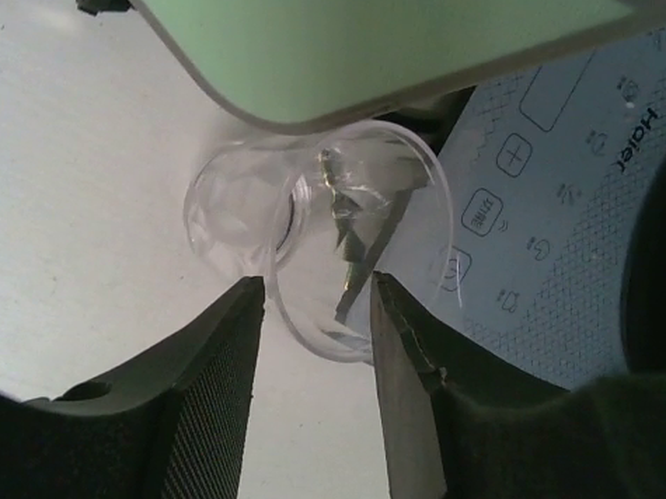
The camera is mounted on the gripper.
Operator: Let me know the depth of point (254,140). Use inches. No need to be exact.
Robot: 8
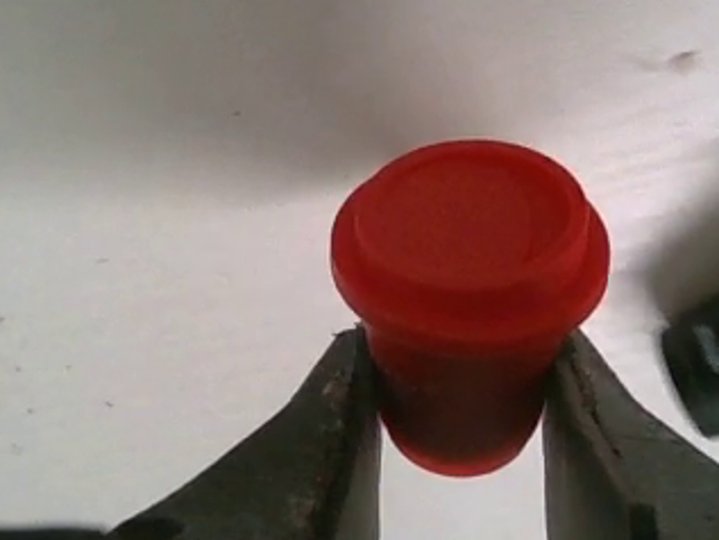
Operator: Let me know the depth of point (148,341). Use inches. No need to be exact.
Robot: 7
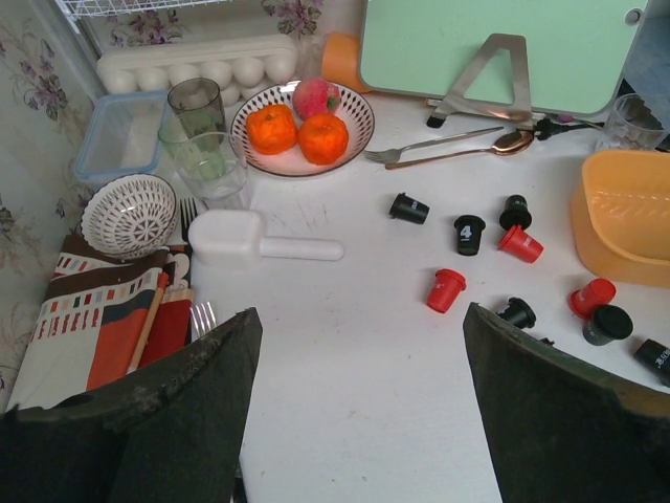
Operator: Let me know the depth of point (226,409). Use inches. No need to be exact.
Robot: 4
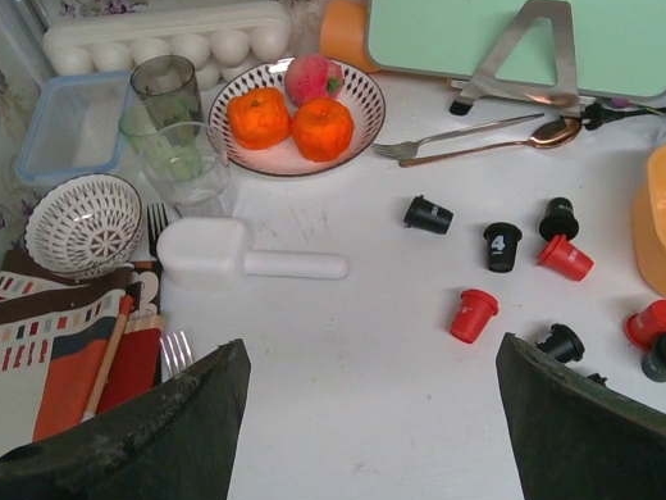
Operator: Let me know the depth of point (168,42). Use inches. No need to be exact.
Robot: 24
